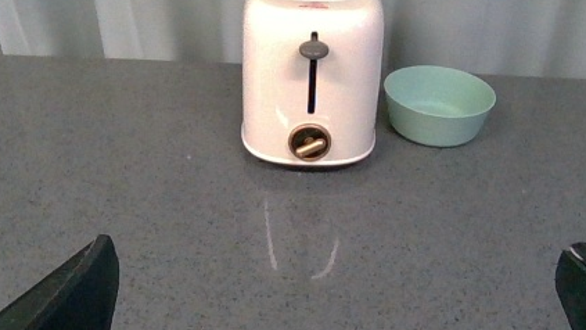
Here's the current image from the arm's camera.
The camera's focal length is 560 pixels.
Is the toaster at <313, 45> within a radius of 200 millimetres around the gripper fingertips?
no
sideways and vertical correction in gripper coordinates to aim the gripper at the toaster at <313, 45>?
right by 16 millimetres, then down by 87 millimetres
